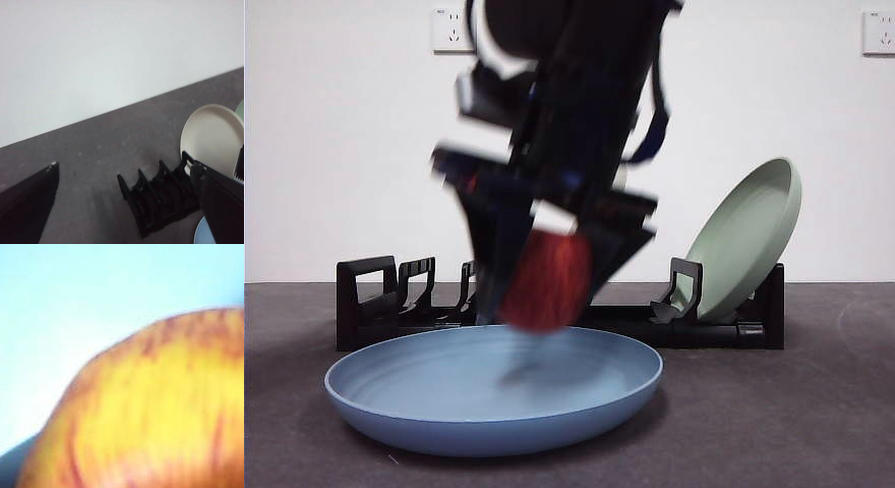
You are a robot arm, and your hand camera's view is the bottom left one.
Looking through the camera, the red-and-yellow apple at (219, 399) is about 0.081 m away.
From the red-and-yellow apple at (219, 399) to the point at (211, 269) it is 0.104 m.
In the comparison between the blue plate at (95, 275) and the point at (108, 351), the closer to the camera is the point at (108, 351).
